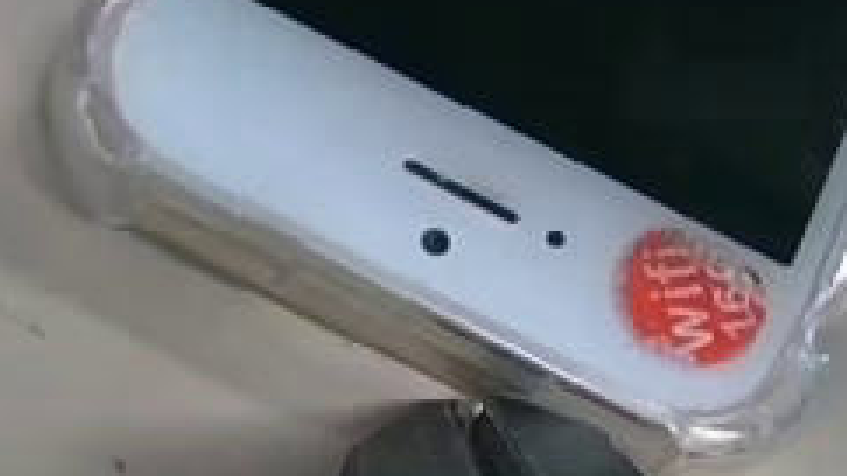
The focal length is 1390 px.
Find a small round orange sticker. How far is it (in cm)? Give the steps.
Position in the image: (691, 299)
Edge pixels: (619, 267), (757, 336)
Size in pixels = sqrt((757 - 619)^2 + (336 - 267)^2) = 154 px
True size ≈ 1.1 cm
Depth = focal length * true size / size in pixels = 1390 * 1.1 / 154 = 9.9 cm
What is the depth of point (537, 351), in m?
0.099
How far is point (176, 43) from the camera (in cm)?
10.3
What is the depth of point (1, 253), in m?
0.105
